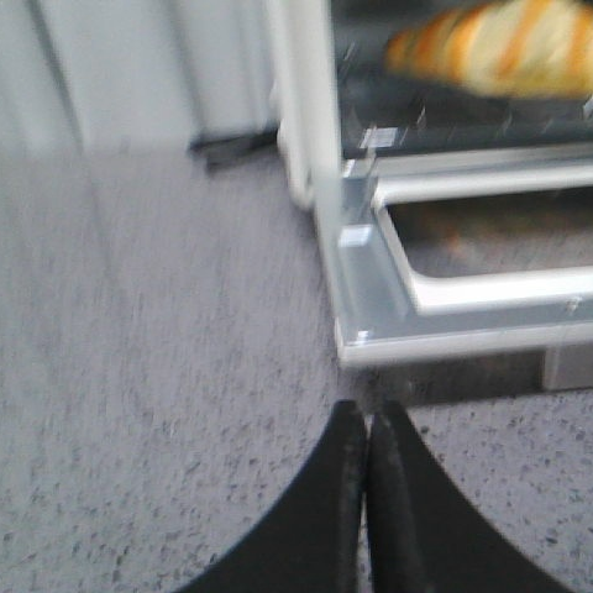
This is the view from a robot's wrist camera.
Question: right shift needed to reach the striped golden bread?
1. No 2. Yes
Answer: 2

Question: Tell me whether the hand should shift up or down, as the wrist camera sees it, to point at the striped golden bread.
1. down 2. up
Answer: 2

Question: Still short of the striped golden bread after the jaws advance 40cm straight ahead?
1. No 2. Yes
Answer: 1

